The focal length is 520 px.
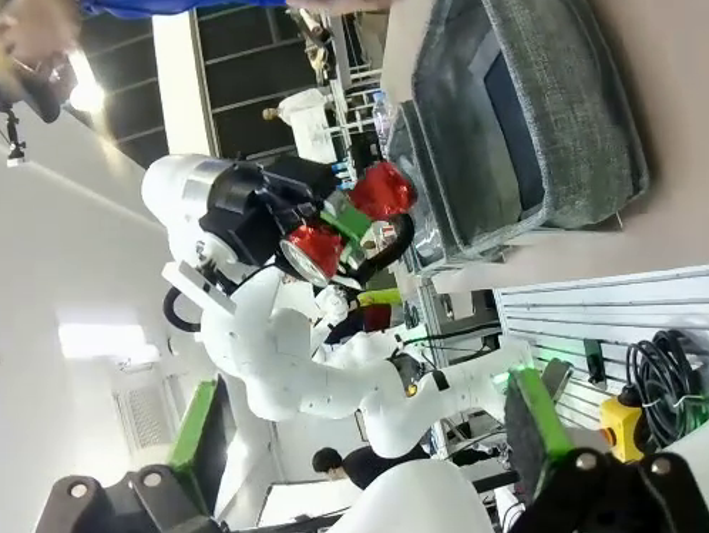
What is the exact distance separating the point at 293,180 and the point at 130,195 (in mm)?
3863

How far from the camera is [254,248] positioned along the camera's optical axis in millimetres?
469

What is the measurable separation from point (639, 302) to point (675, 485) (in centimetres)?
61.1

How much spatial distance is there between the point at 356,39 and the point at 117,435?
461.9cm

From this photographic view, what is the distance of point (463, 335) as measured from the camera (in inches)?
98.47

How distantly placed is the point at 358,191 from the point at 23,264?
242.1 centimetres

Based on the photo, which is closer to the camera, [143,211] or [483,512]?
[483,512]

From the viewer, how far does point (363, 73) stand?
217.51 inches

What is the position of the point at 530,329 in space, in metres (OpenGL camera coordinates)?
(0.379, -0.139, -1.067)

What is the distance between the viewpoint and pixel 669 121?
0.278 m

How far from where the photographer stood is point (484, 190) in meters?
0.583

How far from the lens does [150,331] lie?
3594mm

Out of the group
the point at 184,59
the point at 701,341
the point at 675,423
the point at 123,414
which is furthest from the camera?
the point at 184,59

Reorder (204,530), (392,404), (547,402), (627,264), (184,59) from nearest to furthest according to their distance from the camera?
(204,530) → (547,402) → (627,264) → (392,404) → (184,59)

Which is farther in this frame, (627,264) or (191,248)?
(191,248)

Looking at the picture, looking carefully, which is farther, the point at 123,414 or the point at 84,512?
the point at 123,414

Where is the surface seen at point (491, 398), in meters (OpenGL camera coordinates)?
(0.306, -0.296, -1.102)

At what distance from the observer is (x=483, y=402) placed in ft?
3.644

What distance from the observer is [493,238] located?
0.454 meters

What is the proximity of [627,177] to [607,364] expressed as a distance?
513 millimetres

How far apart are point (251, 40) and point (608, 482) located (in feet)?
21.265

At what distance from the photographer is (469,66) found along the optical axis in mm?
561

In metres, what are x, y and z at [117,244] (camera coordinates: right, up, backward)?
(-1.688, 0.147, -3.413)
